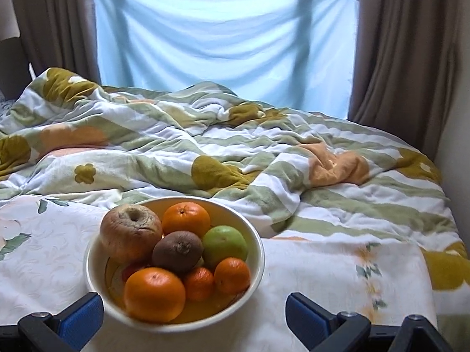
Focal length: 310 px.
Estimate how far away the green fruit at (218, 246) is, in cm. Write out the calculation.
True size ≈ 4.5 cm
Edge pixels: (203, 251), (244, 239)
Apparent size = √((244 - 203)² + (251 - 239)²) = 43 px
Depth = focal length × true size / apparent size = 310 × 4.5 / 43 = 32.4 cm
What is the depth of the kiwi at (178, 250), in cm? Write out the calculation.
True size ≈ 4.6 cm
Edge pixels: (156, 243), (200, 258)
Apparent size = √((200 - 156)² + (258 - 243)²) = 46 px
Depth = focal length × true size / apparent size = 310 × 4.6 / 46 = 31.0 cm
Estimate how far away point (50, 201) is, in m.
0.47
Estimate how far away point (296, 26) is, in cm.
114.1
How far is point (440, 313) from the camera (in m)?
0.39
